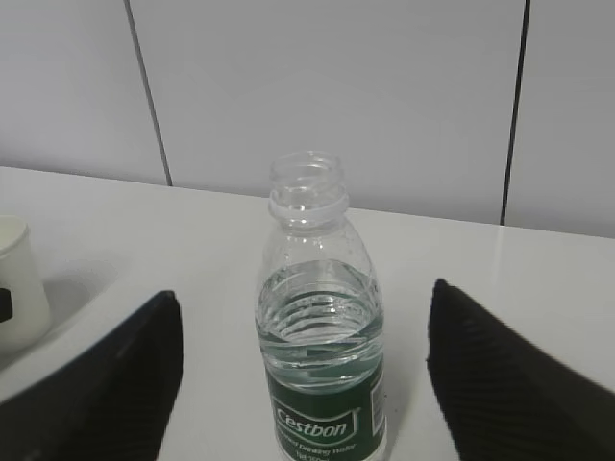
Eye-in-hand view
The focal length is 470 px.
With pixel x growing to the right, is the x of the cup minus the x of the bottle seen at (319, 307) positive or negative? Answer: Negative.
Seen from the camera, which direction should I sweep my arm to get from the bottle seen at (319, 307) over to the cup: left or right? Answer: Left.
